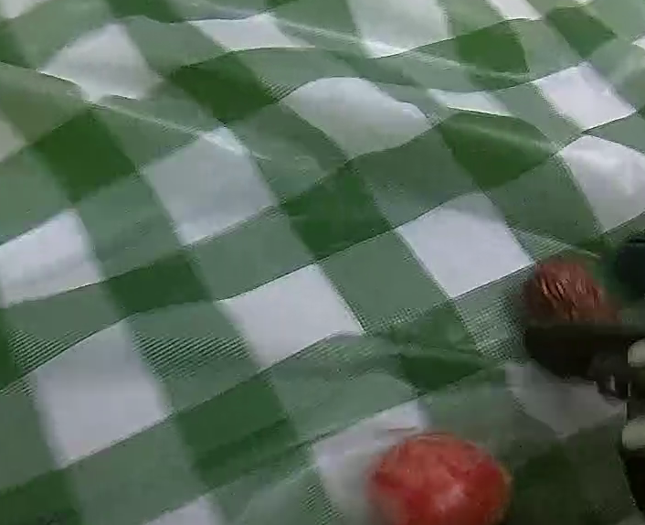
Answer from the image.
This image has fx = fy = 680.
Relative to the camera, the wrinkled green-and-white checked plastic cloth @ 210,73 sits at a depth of 8.4 inches.
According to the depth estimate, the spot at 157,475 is 6.5 inches from the camera.
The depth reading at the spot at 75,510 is 6.3 inches.
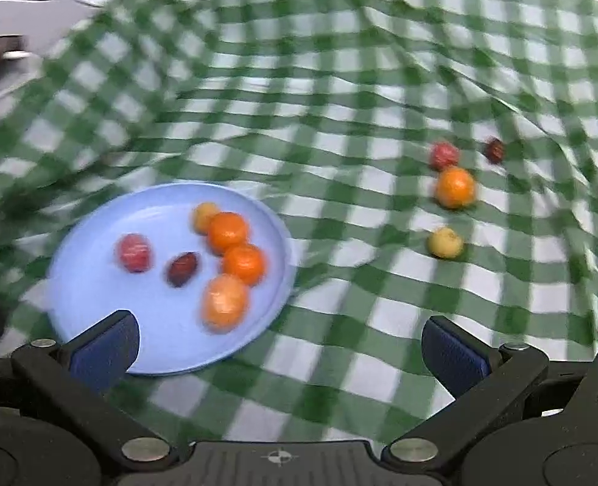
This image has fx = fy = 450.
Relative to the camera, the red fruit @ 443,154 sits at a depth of 17.6 inches.
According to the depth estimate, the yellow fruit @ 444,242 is 14.5 inches from the camera.
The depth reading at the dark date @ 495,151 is 17.9 inches.
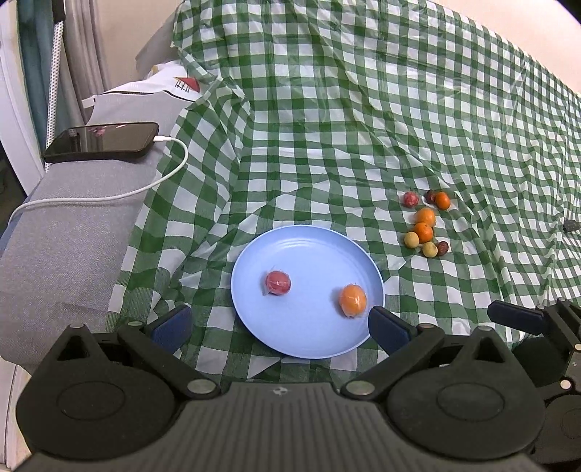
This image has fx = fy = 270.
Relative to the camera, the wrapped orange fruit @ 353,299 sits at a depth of 12.7 inches.
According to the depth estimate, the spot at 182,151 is 14.6 inches from the camera.
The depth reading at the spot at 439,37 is 18.7 inches.
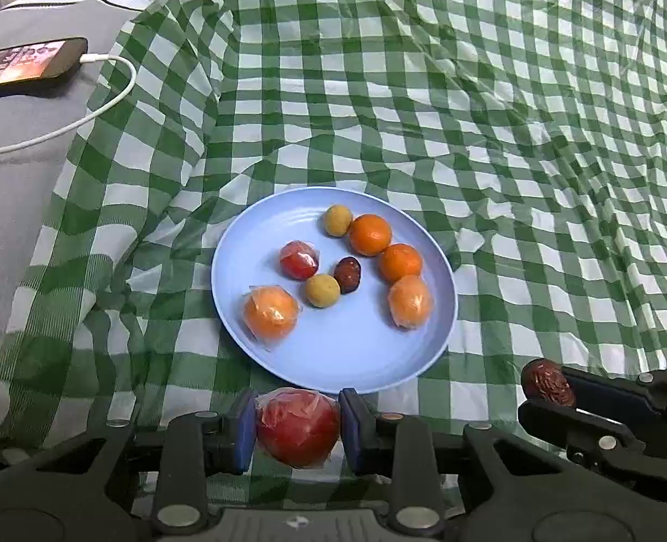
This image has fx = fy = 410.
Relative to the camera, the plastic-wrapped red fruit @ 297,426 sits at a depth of 4.8 inches.
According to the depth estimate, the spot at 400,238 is 14.6 inches from the camera.
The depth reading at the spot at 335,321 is 12.5 inches.
